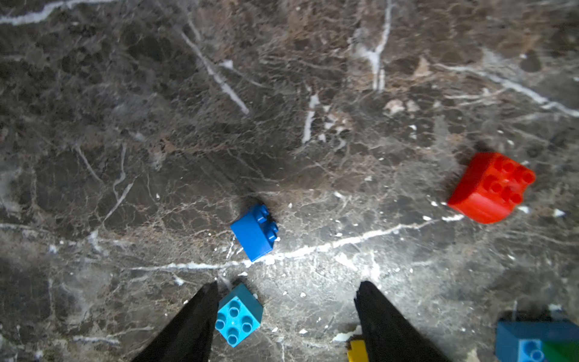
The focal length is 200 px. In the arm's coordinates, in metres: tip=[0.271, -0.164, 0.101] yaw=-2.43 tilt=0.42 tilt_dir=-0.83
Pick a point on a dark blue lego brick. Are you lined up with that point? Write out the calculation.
Dark blue lego brick: pixel (254, 229)
Where the gripper would land: (286, 230)
Gap right in the image ≈ -0.024 m
Gap up in the image ≈ 0.011 m
Image right, in the arm's axes = (cos(yaw), sin(yaw)) = (cos(-2.43), sin(-2.43)) = (-0.757, -0.653)
Image up, in the arm's axes = (-sin(yaw), cos(yaw)) = (0.653, -0.757)
Move = gap right · image right + gap up · image up = -0.024 · (-0.757, -0.653) + 0.011 · (0.653, -0.757) = (0.025, 0.007) m
Goal = tip + move = (0.271, -0.164) + (0.025, 0.007) = (0.296, -0.157) m
Distance to move = √(0.025² + 0.007²) = 0.026 m
Lined up (within 0.02 m)? 0.026 ≥ 0.02, so no
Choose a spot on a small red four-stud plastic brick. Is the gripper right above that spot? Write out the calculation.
Small red four-stud plastic brick: pixel (487, 195)
Where the gripper would land: (286, 230)
Gap right in the image ≈ 0.154 m
Gap up in the image ≈ 0.033 m
Image right, in the arm's axes = (cos(yaw), sin(yaw)) = (cos(-2.43), sin(-2.43)) = (-0.757, -0.653)
Image up, in the arm's axes = (-sin(yaw), cos(yaw)) = (0.653, -0.757)
Move = gap right · image right + gap up · image up = 0.154 · (-0.757, -0.653) + 0.033 · (0.653, -0.757) = (-0.095, -0.126) m
Goal = tip + move = (0.271, -0.164) + (-0.095, -0.126) = (0.176, -0.290) m
Distance to move = √((-0.095)² + (-0.126)²) = 0.158 m
Lined up (within 0.02 m)? 0.158 ≥ 0.02, so no
